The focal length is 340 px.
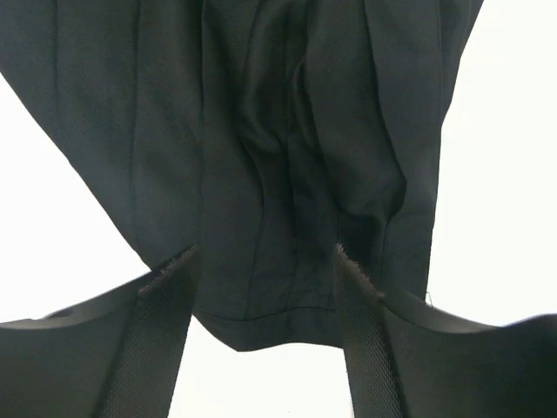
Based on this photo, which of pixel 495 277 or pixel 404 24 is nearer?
pixel 404 24

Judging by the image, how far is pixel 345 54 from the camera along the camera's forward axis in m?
0.221

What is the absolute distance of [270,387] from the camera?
333 millimetres

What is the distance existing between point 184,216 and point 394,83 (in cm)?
17.0

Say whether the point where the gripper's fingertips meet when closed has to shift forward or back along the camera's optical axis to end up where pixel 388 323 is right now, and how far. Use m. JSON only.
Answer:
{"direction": "back", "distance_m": 0.074}

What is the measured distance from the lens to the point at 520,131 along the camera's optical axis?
0.305 meters

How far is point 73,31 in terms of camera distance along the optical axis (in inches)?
8.44

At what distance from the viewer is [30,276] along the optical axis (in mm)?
268

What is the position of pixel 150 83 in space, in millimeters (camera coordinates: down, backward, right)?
(-85, -223, -84)

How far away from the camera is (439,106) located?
9.15 inches

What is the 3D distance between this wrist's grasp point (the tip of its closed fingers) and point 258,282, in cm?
12.0

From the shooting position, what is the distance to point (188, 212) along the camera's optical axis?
24.3 centimetres

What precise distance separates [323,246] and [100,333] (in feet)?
0.684

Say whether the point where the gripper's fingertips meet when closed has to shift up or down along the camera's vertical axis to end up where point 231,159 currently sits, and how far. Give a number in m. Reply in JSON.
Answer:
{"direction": "up", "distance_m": 0.052}

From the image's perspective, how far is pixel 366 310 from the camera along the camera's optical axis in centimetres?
9.3

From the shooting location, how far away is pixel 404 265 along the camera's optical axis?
266 mm

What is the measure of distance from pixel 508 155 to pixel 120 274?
14.03 inches

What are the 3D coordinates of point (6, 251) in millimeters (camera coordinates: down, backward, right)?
(30, -260, -209)

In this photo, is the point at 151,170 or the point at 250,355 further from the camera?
the point at 250,355

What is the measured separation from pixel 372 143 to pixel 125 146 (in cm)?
17.1

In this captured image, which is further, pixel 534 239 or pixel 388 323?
pixel 534 239

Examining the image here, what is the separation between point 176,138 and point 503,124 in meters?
0.279

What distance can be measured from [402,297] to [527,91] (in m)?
0.304

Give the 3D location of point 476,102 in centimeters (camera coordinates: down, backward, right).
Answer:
(-9.4, -29.0, 17.0)

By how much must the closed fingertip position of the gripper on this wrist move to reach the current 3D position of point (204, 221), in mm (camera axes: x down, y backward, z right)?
(-10, -94, -46)

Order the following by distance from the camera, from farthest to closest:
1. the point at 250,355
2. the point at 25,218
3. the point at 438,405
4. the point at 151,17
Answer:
the point at 250,355 > the point at 25,218 > the point at 151,17 > the point at 438,405

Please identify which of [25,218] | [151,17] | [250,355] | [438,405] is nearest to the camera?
[438,405]
